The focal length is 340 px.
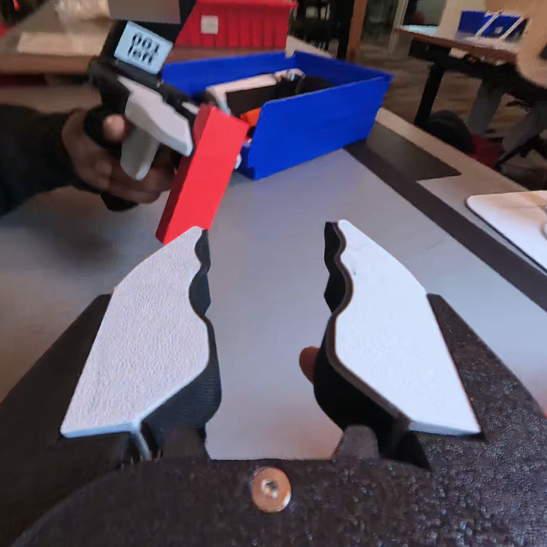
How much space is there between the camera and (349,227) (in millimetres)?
122

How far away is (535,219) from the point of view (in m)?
0.413

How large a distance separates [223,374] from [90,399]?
17.4 cm

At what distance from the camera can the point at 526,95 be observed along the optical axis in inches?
57.95

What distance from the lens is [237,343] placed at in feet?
0.838

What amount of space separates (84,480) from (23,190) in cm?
37.8

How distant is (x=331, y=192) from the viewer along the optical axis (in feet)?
1.410

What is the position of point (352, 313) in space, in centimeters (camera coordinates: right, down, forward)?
(2.0, 1.0, 8.6)

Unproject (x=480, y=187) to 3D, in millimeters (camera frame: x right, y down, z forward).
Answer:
(290, -122, 470)

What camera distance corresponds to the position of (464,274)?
332 mm

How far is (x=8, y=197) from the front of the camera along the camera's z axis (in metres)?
0.344

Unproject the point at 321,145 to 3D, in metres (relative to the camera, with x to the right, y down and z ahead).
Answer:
(0.071, -0.191, 0.488)

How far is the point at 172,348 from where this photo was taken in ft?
0.254

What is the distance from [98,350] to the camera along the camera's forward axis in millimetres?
77
